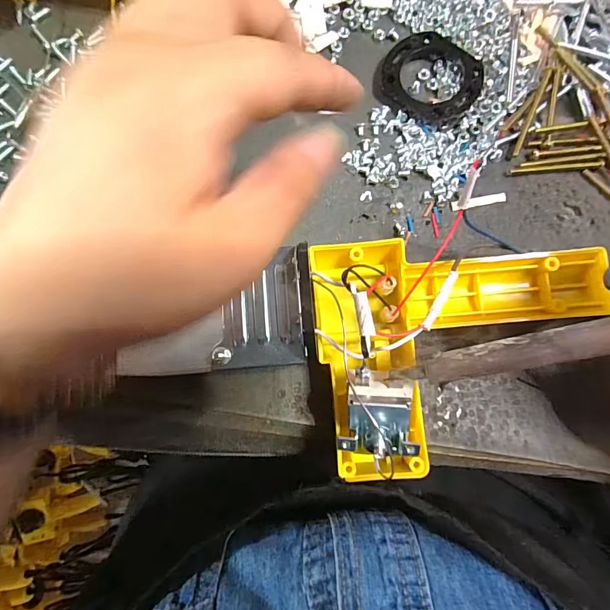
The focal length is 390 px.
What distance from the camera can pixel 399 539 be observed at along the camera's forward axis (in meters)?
0.164

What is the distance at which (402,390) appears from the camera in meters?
0.172

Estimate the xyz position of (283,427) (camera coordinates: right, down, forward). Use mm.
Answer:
(-11, 67, 212)

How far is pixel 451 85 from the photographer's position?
0.235 metres

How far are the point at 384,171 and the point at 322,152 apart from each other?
0.107 meters

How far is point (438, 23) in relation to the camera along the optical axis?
0.790 ft

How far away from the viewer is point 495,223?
0.734 feet

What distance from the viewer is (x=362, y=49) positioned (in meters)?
0.243

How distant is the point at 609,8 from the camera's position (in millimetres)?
229

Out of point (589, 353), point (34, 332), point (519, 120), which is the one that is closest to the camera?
point (34, 332)

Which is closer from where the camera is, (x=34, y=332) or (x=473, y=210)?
(x=34, y=332)

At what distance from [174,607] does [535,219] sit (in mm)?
256

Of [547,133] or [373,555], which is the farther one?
[547,133]

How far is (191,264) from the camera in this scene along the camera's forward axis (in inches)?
3.79

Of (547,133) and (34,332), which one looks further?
(547,133)

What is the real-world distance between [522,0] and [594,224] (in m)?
0.146

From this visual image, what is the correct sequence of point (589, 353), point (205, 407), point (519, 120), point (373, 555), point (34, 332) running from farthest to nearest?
point (519, 120), point (205, 407), point (373, 555), point (589, 353), point (34, 332)

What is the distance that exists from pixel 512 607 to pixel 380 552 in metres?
0.048

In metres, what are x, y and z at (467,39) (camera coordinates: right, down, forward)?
(0.099, -0.162, 0.238)

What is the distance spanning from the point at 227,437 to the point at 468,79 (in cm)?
24.8

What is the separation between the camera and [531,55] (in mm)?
234

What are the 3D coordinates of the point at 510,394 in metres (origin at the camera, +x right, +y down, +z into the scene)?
(0.114, 0.049, 0.216)

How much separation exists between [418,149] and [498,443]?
17.1 centimetres
